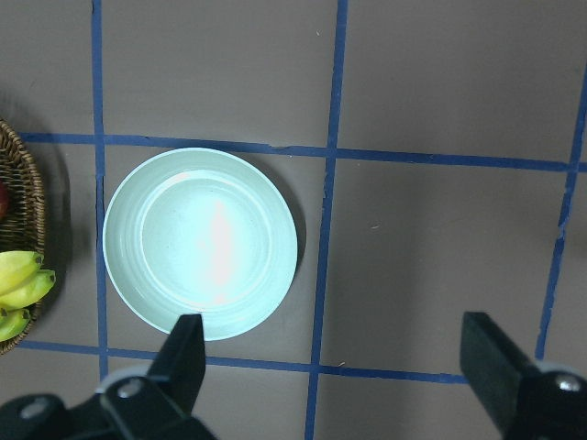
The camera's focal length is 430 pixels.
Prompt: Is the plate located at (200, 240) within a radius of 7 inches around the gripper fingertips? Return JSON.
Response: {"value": false}

